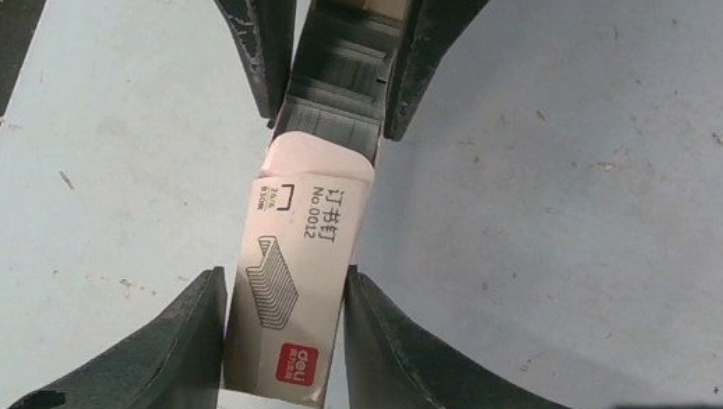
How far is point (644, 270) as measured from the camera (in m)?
0.220

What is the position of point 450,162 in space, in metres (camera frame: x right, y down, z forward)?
(0.028, -0.014, 0.204)

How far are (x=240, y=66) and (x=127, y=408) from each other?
0.139 m

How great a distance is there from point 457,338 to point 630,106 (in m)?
0.097

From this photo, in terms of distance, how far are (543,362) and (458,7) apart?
148mm

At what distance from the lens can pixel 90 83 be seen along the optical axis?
18.1cm

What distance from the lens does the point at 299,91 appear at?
15.4 cm

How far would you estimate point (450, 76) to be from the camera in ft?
0.658

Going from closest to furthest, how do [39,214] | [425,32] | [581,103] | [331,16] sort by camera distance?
[425,32], [331,16], [39,214], [581,103]

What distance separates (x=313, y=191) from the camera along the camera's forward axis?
13.9 centimetres

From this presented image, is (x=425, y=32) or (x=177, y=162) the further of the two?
(x=177, y=162)

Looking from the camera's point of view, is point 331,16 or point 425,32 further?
point 331,16

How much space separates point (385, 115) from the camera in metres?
0.151

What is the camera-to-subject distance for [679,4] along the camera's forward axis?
21.1cm

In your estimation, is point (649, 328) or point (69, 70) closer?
point (69, 70)

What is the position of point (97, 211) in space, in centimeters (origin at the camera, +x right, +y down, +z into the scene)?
(-8.6, 0.2, 18.6)

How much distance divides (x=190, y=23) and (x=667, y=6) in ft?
0.509

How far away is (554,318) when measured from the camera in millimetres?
217

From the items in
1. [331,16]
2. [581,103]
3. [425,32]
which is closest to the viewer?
[425,32]

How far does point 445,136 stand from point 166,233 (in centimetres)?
9.7

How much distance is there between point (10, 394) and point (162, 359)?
14.0cm

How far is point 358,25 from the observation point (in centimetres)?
16.2

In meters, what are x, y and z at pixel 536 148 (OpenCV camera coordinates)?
(0.057, -0.018, 0.208)
